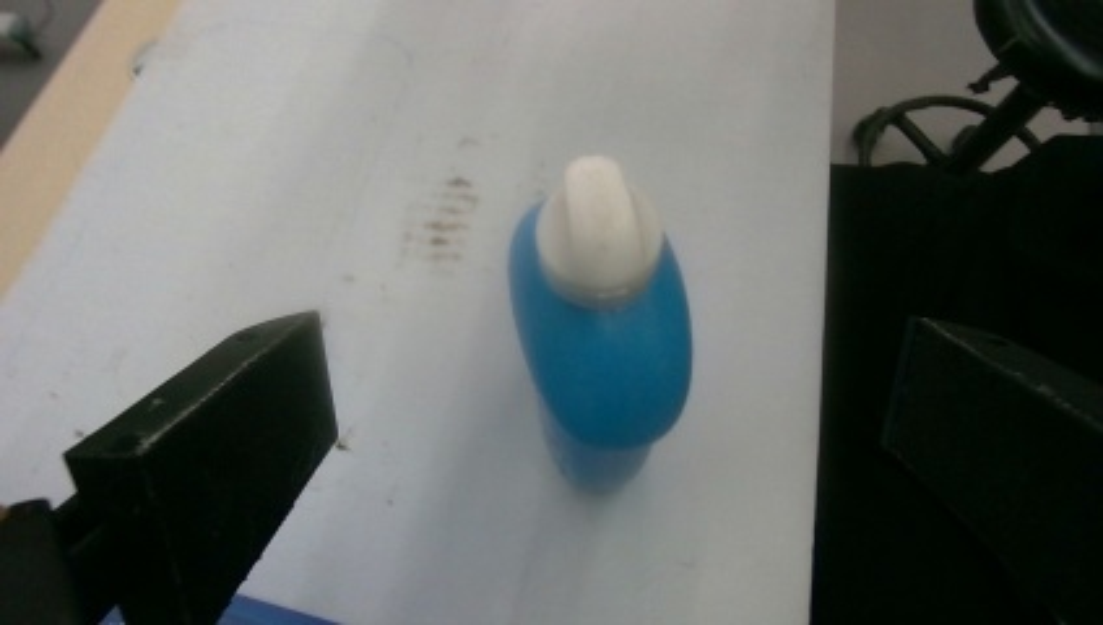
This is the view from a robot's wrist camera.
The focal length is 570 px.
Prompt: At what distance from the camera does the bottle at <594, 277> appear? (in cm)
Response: 14.1

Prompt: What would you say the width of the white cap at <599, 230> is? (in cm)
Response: 3.3

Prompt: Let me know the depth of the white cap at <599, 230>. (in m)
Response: 0.137

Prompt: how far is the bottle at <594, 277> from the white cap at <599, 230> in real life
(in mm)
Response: 12

